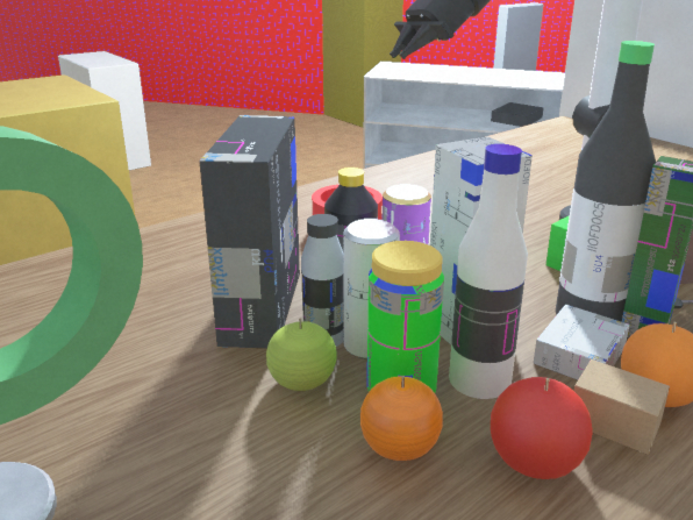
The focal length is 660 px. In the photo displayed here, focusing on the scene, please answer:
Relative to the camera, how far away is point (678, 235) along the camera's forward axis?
622mm

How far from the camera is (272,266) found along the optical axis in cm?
63.9

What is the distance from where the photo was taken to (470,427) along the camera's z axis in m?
0.574

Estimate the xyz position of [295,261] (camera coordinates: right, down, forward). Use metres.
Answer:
(-0.060, 0.001, 0.784)

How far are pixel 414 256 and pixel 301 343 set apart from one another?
0.130 metres

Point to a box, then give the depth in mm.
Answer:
(663, 241), 632 mm

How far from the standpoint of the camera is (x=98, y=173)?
26.4 cm

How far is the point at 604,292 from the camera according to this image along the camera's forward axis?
2.225 feet

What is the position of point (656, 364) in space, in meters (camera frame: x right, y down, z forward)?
(0.270, 0.091, 0.562)

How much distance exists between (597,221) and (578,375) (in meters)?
0.154

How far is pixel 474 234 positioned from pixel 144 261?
0.477 meters

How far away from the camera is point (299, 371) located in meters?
0.589

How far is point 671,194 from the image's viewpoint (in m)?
0.611

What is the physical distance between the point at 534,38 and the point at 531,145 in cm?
144.2

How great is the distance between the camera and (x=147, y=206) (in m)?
2.773

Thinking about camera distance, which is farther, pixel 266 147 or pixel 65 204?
pixel 266 147

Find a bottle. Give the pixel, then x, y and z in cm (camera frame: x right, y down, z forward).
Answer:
(323, 276), at (-2.2, 1.6, 64.2)

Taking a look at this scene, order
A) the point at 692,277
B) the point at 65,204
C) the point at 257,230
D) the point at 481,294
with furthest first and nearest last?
the point at 692,277 > the point at 257,230 > the point at 481,294 > the point at 65,204

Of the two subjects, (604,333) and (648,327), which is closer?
(648,327)
